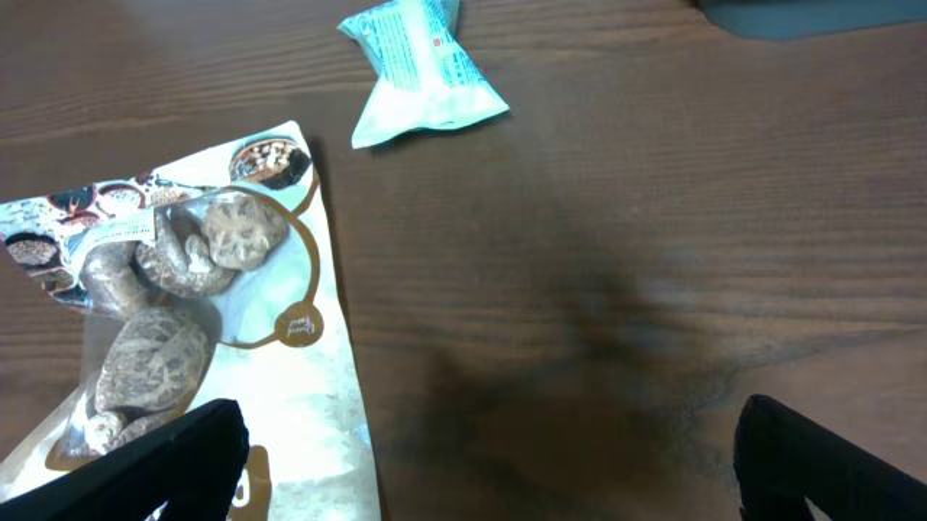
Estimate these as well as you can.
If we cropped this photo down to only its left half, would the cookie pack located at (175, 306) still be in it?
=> Yes
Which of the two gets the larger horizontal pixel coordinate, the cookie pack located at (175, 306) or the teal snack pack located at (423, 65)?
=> The teal snack pack
